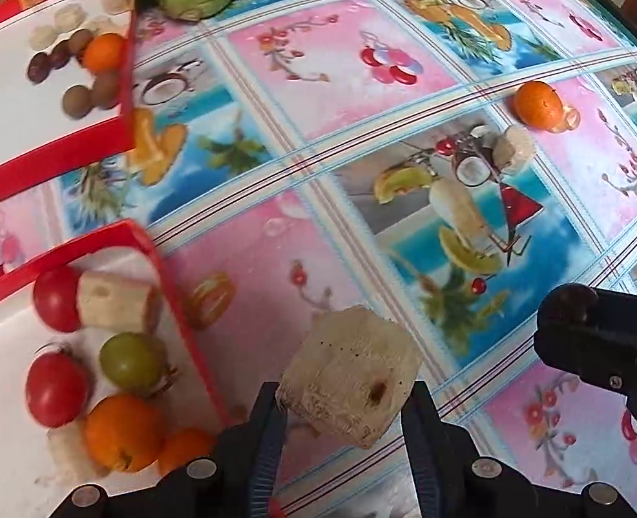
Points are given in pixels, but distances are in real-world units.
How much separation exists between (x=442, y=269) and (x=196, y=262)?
0.128 meters

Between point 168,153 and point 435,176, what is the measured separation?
15.8 cm

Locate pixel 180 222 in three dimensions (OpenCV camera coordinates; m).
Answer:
(-0.074, -0.020, 0.205)

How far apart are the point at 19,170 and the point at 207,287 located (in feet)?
0.481

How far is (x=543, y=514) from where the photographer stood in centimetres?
5.6

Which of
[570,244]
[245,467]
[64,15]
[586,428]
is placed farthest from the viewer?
[64,15]

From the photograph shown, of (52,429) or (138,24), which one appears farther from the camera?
(138,24)

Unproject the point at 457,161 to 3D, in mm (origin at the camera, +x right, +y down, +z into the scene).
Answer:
(83, -60, 228)

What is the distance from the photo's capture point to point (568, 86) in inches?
10.66

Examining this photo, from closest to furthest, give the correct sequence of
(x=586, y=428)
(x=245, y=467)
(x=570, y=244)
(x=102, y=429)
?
(x=245, y=467)
(x=102, y=429)
(x=586, y=428)
(x=570, y=244)

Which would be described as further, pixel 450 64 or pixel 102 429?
pixel 450 64

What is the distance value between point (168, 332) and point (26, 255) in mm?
115

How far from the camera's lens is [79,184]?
212mm

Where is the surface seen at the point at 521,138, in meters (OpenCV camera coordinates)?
(0.121, -0.075, 0.211)

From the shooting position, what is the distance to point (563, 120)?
0.253 m

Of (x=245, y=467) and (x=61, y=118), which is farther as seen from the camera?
(x=61, y=118)

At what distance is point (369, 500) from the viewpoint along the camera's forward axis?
0.159 meters

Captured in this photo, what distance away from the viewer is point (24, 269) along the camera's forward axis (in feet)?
0.515

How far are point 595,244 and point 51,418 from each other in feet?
1.053

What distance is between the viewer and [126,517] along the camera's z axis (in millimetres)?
60

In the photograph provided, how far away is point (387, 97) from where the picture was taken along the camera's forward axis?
0.803ft

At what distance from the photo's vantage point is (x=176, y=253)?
199mm

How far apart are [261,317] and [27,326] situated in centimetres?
13.2
